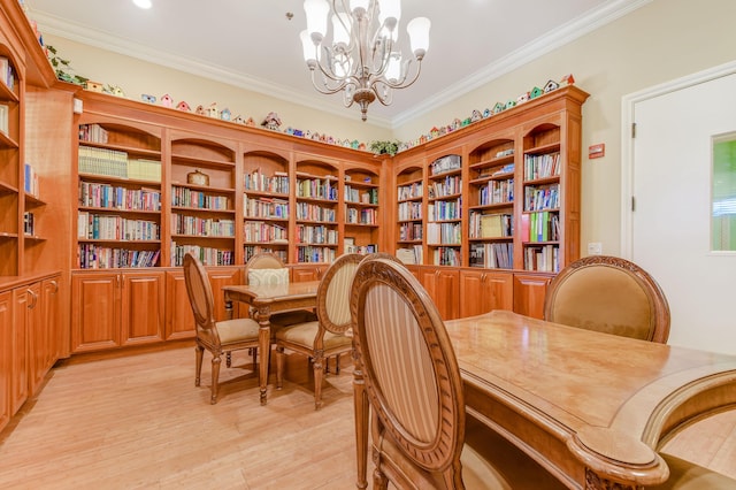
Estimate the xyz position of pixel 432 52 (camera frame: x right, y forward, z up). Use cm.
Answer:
(70, 355, 208)

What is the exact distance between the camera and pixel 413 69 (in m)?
3.96

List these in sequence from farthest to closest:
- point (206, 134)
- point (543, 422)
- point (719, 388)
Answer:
point (206, 134), point (719, 388), point (543, 422)

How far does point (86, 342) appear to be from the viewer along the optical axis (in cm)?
303

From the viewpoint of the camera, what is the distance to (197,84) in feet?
12.6

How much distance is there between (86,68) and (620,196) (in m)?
5.15

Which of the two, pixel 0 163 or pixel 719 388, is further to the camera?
pixel 0 163

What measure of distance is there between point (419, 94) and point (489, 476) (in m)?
4.57

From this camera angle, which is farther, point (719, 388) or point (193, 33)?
point (193, 33)

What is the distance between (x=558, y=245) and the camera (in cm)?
310

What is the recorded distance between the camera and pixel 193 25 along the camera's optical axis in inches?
125

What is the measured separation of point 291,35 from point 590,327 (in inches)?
140

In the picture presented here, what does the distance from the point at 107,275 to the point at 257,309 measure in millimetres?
1857

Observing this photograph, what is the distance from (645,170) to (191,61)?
4.63 m

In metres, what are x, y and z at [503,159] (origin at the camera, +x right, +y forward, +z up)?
(1.44, 3.51, 0.91)

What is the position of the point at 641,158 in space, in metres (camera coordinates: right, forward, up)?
(2.23, 2.69, 0.71)

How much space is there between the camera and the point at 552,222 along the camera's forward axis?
3082 millimetres

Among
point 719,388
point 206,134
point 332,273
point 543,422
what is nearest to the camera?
point 543,422

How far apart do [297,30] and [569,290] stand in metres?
3.31

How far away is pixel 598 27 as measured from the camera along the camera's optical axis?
9.70 feet

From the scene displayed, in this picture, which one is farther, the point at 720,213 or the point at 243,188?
the point at 243,188

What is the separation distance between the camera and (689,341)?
245 centimetres

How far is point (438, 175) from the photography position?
13.9 ft
